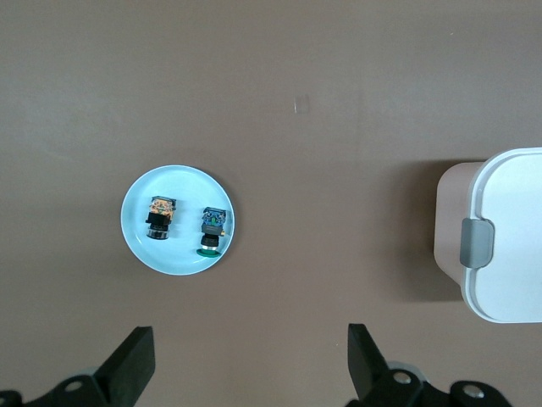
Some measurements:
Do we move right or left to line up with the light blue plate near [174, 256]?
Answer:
To reach the light blue plate near [174, 256], the hand has to go left.
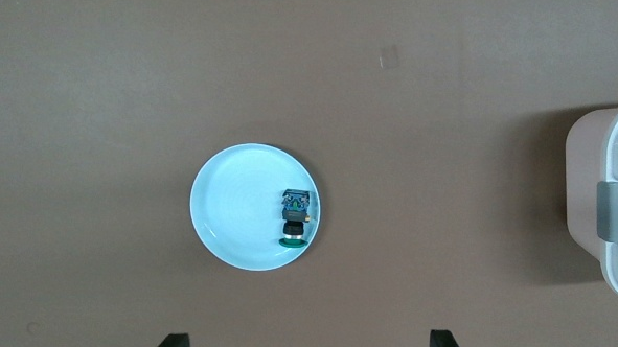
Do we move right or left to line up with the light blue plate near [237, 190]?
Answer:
To reach the light blue plate near [237, 190], the hand has to go left.
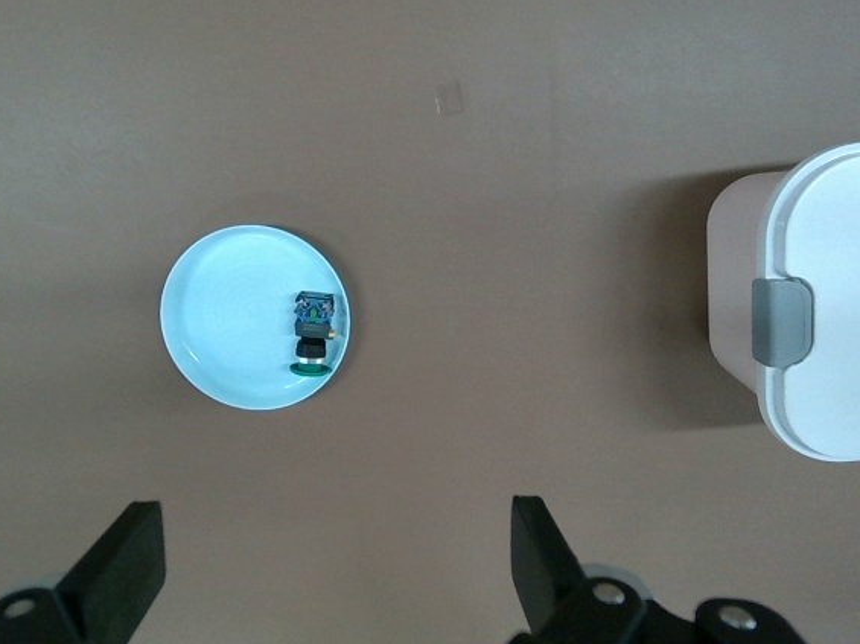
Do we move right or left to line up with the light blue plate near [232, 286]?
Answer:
To reach the light blue plate near [232, 286], the hand has to go left.
